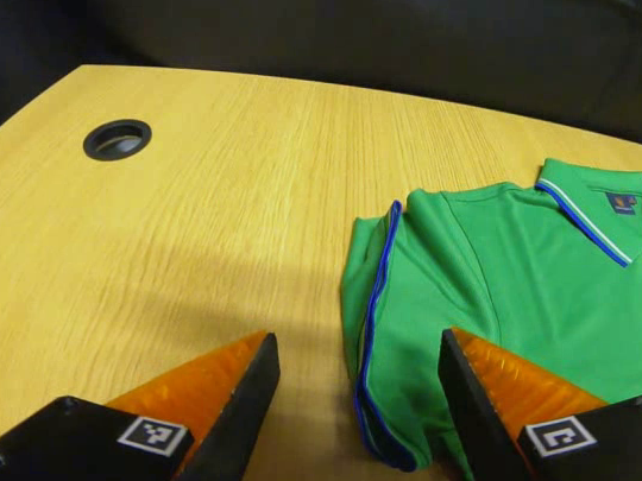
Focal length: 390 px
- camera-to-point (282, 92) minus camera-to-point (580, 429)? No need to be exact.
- 10 inches
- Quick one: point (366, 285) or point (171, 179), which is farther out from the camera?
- Point (171, 179)
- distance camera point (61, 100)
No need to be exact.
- 11 inches
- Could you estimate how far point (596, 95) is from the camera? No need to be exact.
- 13 inches
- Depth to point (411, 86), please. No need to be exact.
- 14 inches
